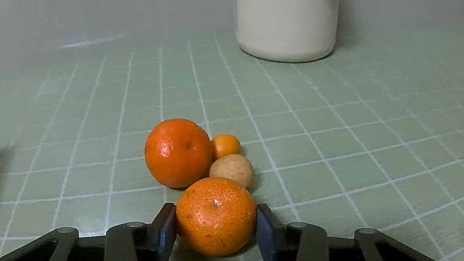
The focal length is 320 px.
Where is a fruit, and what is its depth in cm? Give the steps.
Location: (215, 210)
Edges: (215, 177), (215, 255)
Span in the image = 255 - 177 = 78 px
Actual span ≈ 3.9 cm
Distance from the camera = focal length · actual span / span in the image = 320 · 3.9 / 78 = 16.0 cm
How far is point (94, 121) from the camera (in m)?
0.287
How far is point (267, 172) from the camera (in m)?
0.217
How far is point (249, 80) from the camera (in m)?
0.336
